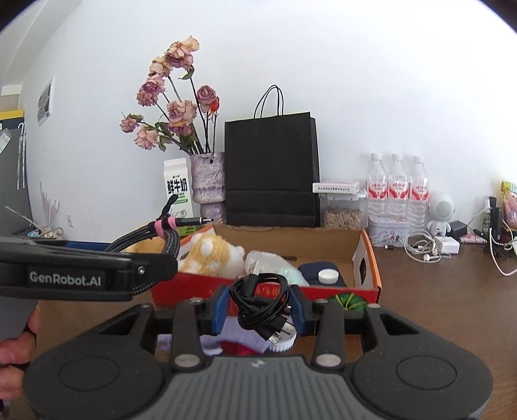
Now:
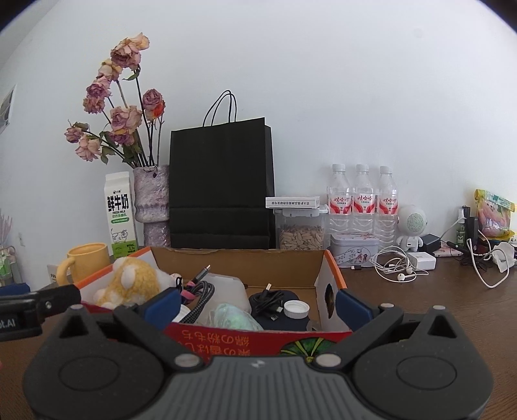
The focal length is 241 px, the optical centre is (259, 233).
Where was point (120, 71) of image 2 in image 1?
[171, 68]
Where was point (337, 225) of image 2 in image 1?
[374, 208]
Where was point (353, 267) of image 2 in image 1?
[386, 246]
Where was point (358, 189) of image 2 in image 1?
[393, 176]
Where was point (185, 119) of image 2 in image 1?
[236, 109]
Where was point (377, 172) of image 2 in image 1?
[411, 161]
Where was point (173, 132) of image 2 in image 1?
[226, 123]
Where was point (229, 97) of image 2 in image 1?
[276, 90]
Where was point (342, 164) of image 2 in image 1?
[379, 153]
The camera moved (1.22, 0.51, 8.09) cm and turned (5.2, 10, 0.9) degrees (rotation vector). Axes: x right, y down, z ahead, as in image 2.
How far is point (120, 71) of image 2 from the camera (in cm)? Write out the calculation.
In image 1: (171, 68)
Lens distortion: too large to triangulate
Depth by eye ~ 44.5 cm
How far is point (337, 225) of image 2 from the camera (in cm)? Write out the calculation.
In image 1: (374, 208)
Lens distortion: too large to triangulate
Depth by eye ~ 56.1 cm
